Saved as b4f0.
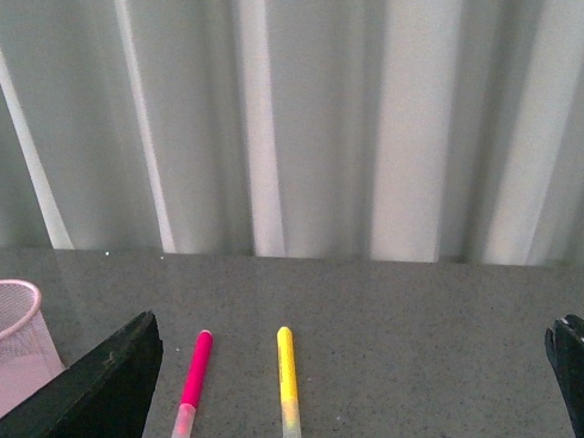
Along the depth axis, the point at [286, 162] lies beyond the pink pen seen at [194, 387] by 5.4 inches.
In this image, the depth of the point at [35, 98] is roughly 22.6 inches.
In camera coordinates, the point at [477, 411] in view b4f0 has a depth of 16.5 inches.
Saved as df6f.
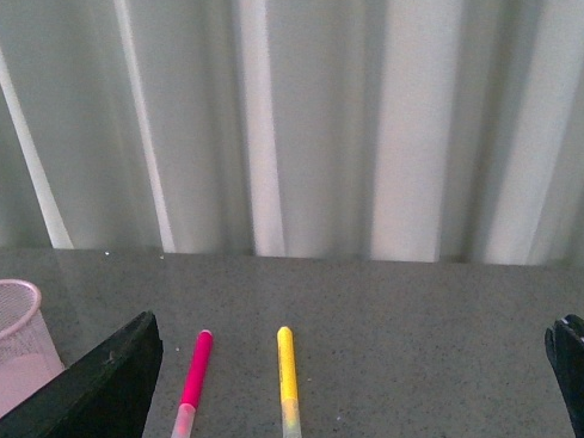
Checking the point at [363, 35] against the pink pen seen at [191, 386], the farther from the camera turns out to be the point at [363, 35].
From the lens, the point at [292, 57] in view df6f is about 20.7 inches away.
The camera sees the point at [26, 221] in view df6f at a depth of 28.7 inches.
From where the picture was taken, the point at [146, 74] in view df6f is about 21.4 inches away.
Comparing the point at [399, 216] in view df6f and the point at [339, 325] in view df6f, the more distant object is the point at [399, 216] in view df6f.
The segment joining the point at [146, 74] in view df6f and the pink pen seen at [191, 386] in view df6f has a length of 13.5 inches.
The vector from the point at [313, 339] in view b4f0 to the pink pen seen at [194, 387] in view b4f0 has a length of 5.3 inches.
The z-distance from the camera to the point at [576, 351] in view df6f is 3.4 inches.
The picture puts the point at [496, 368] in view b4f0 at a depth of 18.3 inches.
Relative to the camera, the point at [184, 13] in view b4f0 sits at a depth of 21.1 inches.
